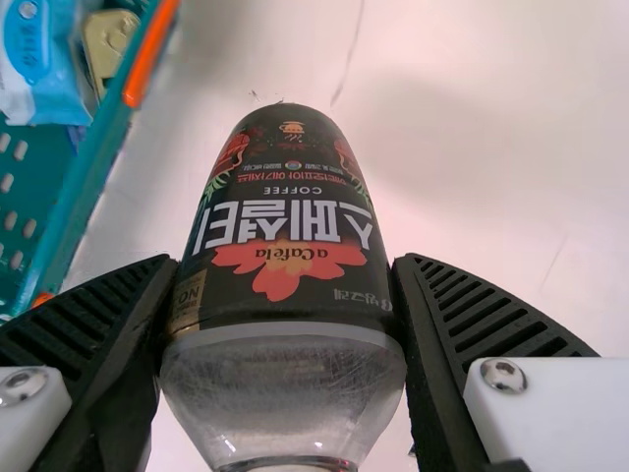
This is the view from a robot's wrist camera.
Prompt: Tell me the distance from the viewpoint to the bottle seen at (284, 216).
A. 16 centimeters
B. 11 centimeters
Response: B

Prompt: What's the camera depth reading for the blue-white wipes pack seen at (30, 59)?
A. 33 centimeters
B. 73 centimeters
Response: A

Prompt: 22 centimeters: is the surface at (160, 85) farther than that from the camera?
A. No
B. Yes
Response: B

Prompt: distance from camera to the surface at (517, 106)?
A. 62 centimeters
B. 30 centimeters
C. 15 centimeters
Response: B

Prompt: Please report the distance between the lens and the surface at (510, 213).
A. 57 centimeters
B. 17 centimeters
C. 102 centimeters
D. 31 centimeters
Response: D

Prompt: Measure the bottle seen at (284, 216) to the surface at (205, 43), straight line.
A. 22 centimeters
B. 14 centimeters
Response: A

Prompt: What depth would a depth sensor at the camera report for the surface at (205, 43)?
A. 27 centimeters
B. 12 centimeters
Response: A

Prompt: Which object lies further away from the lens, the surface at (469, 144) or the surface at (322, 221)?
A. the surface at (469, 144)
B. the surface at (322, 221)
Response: A

